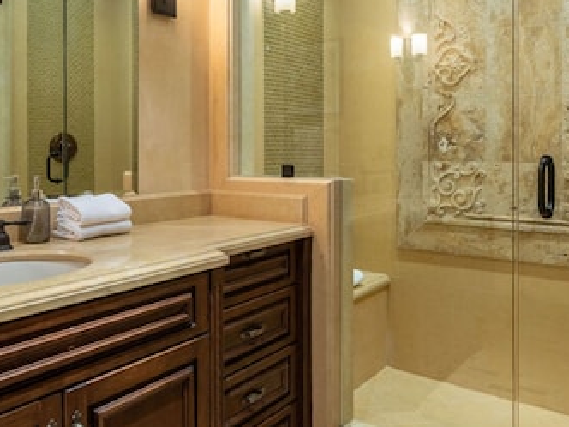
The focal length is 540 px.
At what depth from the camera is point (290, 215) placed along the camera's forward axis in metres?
2.10

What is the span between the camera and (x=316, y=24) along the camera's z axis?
2.75 metres

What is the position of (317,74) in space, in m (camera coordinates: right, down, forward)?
(0.17, -0.72, 2.75)

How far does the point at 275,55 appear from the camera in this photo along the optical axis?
2539 millimetres

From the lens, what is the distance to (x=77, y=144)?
1.87 m

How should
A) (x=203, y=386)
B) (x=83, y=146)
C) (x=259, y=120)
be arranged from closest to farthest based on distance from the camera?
1. (x=203, y=386)
2. (x=83, y=146)
3. (x=259, y=120)

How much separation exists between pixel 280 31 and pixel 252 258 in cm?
131

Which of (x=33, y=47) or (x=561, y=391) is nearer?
(x=33, y=47)

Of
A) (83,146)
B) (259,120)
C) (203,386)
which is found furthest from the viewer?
(259,120)

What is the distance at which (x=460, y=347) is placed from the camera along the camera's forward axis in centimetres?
273

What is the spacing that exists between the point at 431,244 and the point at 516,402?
0.80 meters

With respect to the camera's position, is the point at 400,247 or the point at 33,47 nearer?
the point at 33,47

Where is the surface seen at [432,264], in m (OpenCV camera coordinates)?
(0.77, 0.26, 2.83)

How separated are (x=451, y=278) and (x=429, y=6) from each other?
4.62 ft

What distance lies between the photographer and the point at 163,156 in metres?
2.19

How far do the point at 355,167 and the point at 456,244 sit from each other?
0.65m

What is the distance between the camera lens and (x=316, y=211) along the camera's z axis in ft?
6.65

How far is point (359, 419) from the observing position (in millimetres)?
2174

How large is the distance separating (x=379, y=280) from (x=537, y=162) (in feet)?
3.15

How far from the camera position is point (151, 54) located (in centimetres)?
210

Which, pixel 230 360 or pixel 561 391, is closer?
pixel 230 360

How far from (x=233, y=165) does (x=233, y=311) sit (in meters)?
0.84

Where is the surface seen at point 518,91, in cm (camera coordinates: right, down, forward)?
(114, -60, 258)
